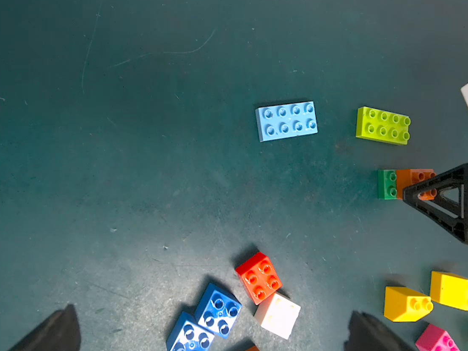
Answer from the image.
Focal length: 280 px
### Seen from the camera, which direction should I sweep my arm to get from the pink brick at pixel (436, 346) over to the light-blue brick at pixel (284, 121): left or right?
left

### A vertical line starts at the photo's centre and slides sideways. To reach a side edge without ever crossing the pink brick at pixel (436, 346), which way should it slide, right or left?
left

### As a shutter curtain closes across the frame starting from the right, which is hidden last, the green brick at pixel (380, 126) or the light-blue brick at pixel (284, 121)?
the light-blue brick

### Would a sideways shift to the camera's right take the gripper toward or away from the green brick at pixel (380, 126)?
toward

